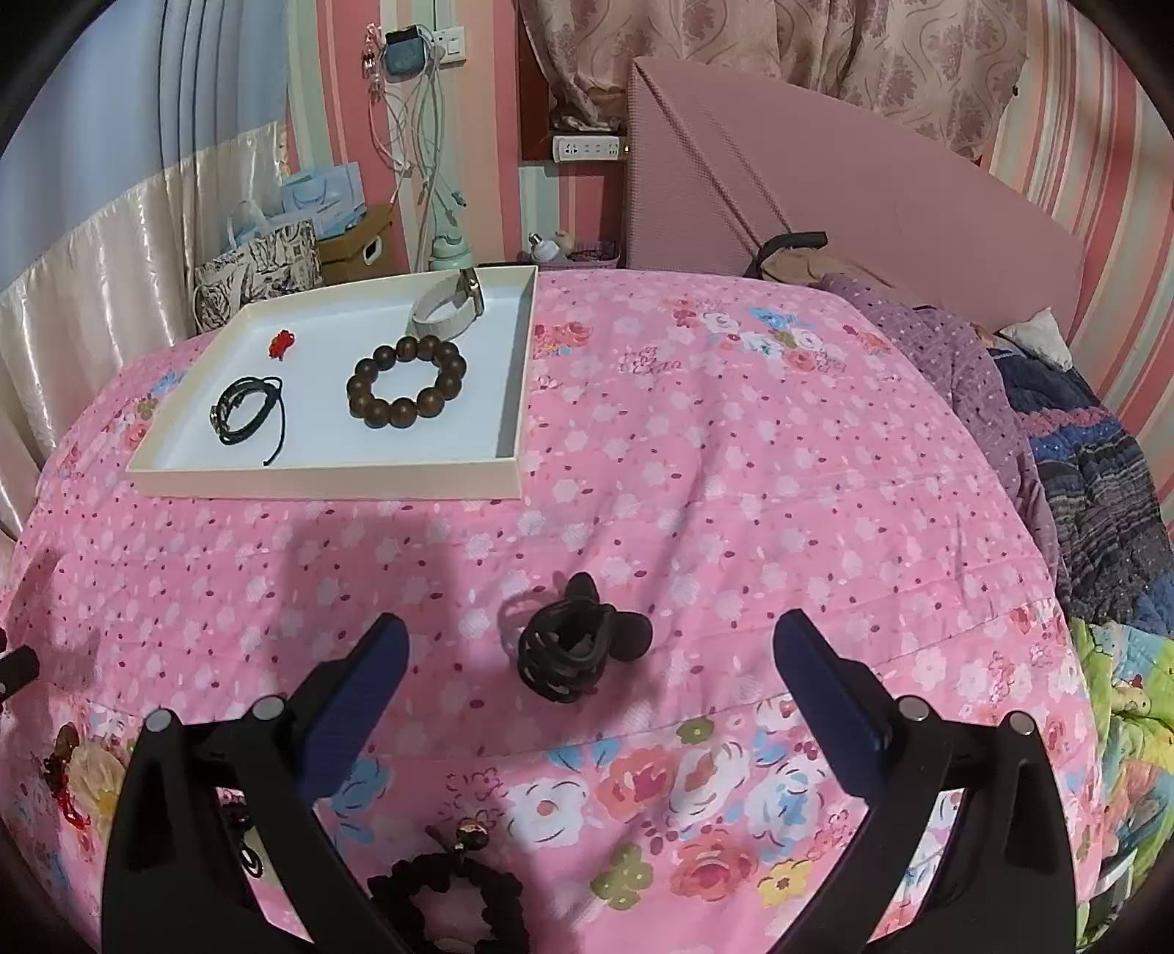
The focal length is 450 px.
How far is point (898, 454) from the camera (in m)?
0.280
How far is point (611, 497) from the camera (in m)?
0.255
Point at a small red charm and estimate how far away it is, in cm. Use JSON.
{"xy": [281, 343], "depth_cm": 34.4}
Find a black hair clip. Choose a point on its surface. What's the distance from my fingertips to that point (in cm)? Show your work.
Where the fingertips would meet: at (592, 606), depth ≈ 12.9 cm
Black hair clip: at (573, 646), depth ≈ 17.6 cm
Ahead = object depth − fingertip depth = 17.6 − 12.9 = 4.7 cm
Right of the fingertips ≈ -0.7 cm
Down from the fingertips ≈ 3.1 cm
Distance = √(ahead² + right² + down²) = √(4.7² + (-0.7)² + 3.1²) = 5.7 cm
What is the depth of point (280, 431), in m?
0.285
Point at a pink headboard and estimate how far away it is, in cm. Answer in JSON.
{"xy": [808, 191], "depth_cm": 79.2}
